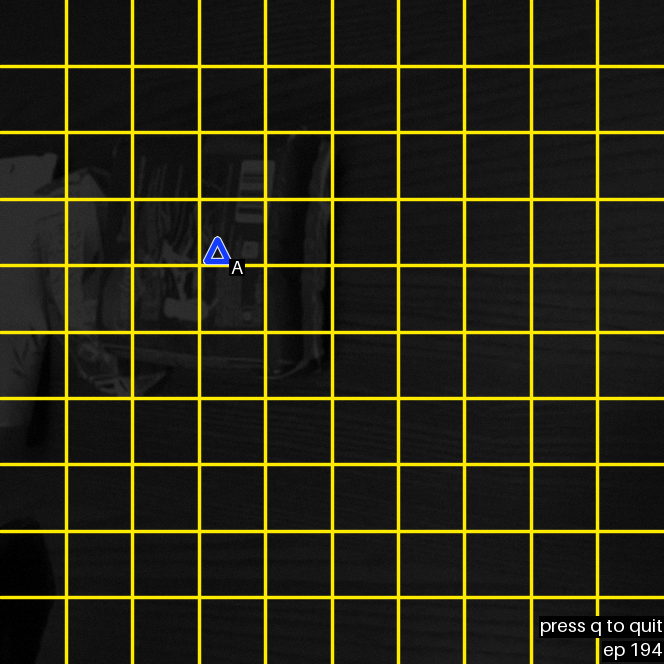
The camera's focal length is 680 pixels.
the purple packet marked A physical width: 0.127 m
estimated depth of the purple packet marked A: 0.355 m
